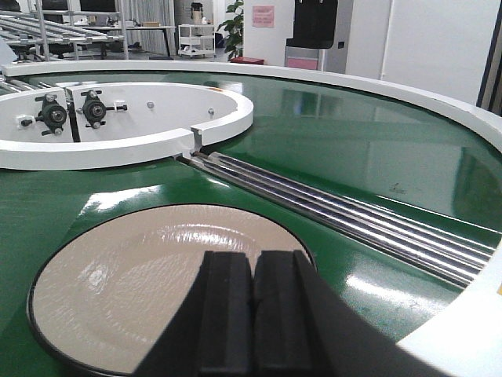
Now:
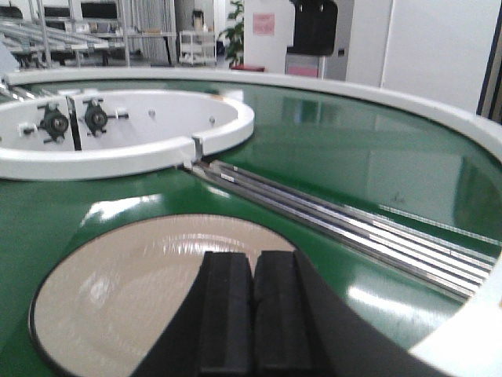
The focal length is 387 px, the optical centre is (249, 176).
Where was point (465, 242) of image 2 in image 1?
[465, 230]
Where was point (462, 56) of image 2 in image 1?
[462, 48]
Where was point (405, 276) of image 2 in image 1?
[403, 264]
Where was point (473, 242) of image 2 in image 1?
[472, 230]
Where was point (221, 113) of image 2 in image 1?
[220, 105]
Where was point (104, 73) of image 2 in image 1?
[103, 65]
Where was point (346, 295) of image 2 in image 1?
[345, 284]
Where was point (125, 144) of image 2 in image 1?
[124, 136]
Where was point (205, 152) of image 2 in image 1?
[204, 143]
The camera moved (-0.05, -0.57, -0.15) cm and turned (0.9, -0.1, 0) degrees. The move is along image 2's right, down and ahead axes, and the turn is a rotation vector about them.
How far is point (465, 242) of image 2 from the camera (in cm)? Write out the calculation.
In image 1: (465, 230)
Lens distortion: small
Corrected for the turn = (465, 230) rotated by (-0.9, 0.1, 0) degrees = (466, 236)
Disparity in y = 236 - 242 = -6 px, too small to triangulate
Estimated depth ≈ 46.6 cm
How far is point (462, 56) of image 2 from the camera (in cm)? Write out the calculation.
In image 1: (462, 48)
Lens distortion: small
Corrected for the turn = (462, 48) rotated by (-0.9, 0.1, 0) degrees = (462, 55)
Disparity in y = 55 - 56 = -1 px, too small to triangulate
Estimated depth ≈ 280.1 cm
